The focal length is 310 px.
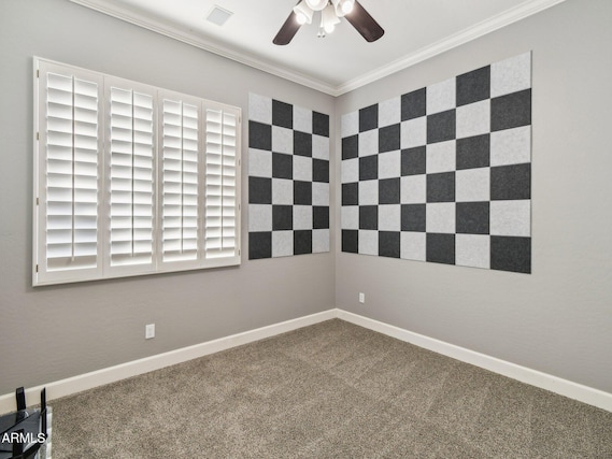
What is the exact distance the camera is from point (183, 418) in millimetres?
1890

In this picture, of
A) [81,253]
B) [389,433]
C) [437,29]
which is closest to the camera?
[389,433]

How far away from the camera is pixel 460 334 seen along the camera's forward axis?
266 cm

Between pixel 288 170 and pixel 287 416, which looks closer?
pixel 287 416

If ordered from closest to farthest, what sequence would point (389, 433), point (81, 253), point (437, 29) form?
point (389, 433)
point (81, 253)
point (437, 29)

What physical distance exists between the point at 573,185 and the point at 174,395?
120 inches

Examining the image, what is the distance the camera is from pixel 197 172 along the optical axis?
8.68 ft

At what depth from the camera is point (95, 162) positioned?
2.17 m

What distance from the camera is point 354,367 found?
253 centimetres

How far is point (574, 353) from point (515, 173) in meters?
1.31

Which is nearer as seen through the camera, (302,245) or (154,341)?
(154,341)

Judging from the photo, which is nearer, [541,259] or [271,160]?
[541,259]

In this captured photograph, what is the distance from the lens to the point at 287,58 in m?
3.00

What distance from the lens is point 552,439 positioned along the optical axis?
1693 mm

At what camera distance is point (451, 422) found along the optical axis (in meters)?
1.84

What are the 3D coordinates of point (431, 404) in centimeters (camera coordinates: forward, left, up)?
(201, -82, -114)

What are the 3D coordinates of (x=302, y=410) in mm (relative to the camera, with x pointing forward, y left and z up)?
(1970, 19, -1143)

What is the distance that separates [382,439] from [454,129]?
2401 mm

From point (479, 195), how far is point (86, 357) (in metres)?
3.20

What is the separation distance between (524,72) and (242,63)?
7.73 ft

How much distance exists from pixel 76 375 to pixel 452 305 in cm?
294

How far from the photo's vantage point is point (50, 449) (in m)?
1.51

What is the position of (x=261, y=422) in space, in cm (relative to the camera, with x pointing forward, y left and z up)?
(185, 26, -115)
